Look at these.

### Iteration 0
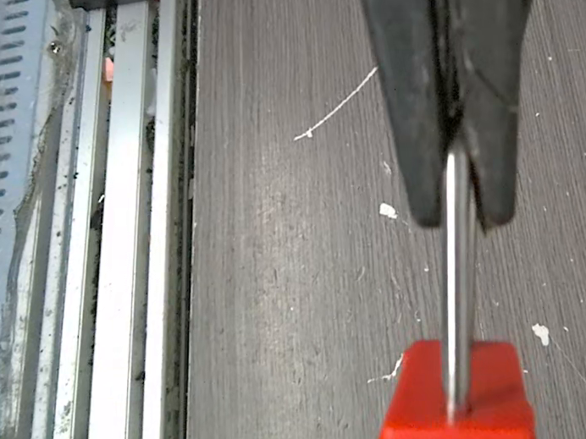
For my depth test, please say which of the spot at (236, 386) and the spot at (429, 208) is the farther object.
the spot at (236, 386)


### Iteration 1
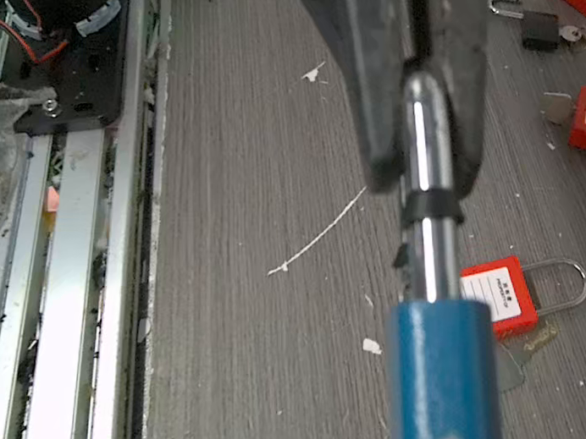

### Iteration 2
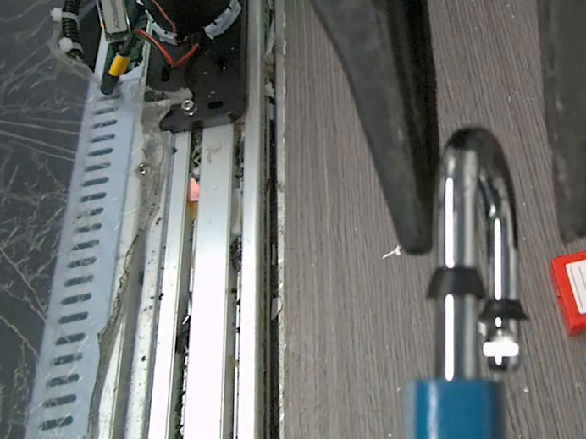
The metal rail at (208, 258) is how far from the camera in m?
around 0.392 m

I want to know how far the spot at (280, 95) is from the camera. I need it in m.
around 0.431 m

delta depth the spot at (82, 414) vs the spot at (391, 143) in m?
around 0.277 m

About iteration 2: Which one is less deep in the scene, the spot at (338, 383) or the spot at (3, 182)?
the spot at (338, 383)

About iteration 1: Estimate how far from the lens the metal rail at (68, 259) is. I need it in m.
around 0.379 m

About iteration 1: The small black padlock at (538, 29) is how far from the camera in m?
around 0.401 m

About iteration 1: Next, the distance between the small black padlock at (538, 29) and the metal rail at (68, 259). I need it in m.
around 0.345 m

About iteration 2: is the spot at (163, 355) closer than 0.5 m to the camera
yes

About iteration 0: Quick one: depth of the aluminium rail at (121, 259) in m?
around 0.376 m

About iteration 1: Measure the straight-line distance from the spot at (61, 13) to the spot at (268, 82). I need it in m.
around 0.136 m

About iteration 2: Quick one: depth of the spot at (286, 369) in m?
around 0.349 m

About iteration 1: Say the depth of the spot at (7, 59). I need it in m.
around 0.438 m

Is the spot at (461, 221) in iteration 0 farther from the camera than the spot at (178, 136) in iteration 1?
no

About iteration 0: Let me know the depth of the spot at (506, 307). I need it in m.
around 0.291 m

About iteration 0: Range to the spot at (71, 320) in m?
around 0.377 m

